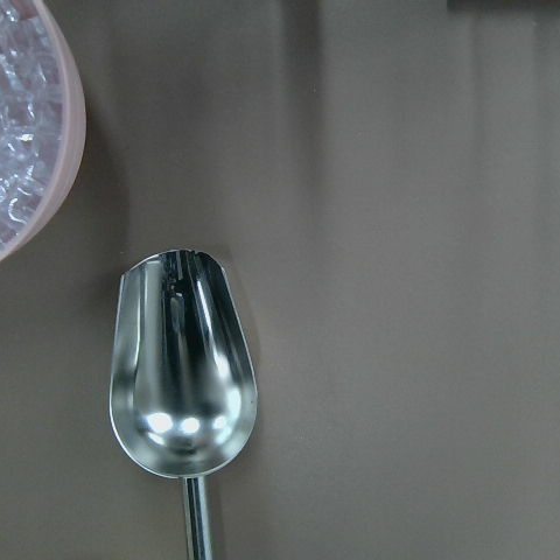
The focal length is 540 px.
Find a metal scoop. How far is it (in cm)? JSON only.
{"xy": [182, 372], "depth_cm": 35.7}
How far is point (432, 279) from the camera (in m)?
0.38
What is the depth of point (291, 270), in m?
0.38
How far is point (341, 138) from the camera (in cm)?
36.5
